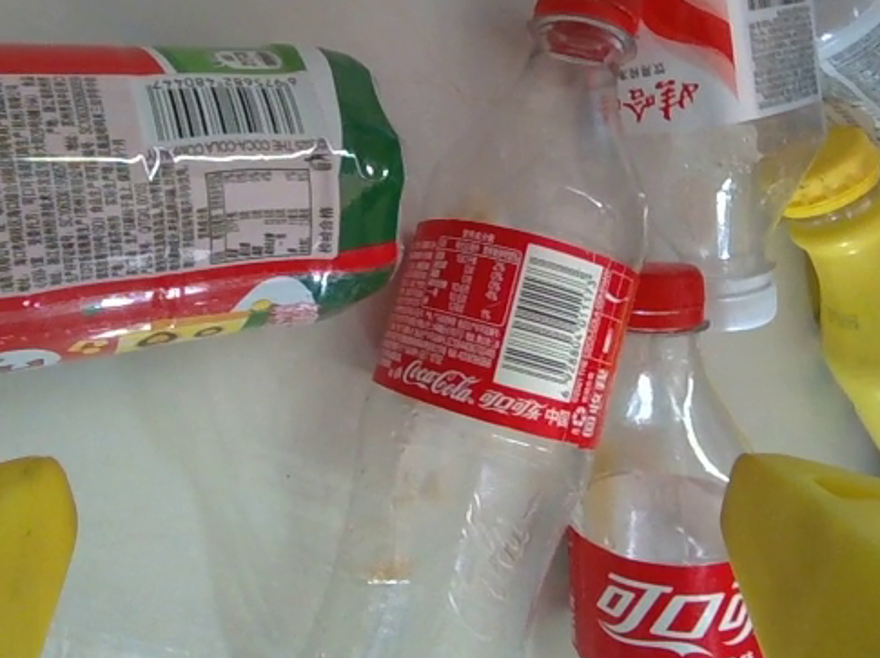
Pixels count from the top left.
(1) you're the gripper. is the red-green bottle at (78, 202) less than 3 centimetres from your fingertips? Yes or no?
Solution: No.
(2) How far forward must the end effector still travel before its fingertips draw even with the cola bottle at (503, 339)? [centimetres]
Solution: 6.9 centimetres.
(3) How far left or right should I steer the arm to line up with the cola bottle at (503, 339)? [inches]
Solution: Right 1.0 inches.
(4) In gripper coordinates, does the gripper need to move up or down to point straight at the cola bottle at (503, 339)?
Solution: Down.
